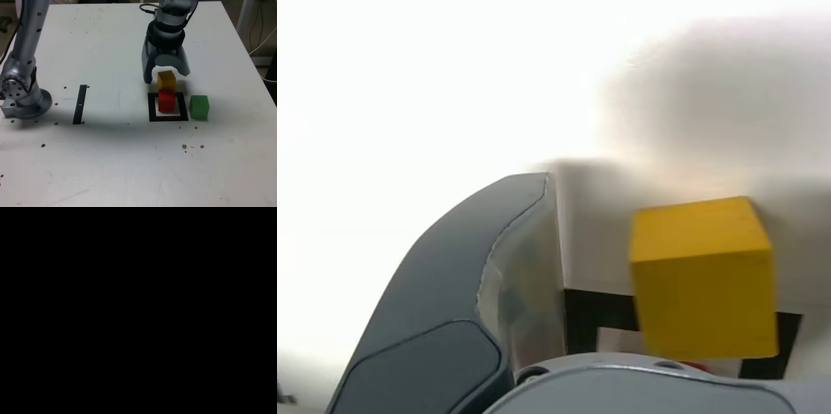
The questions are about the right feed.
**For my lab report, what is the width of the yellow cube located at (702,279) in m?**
0.041 metres

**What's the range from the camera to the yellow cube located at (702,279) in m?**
0.135 metres

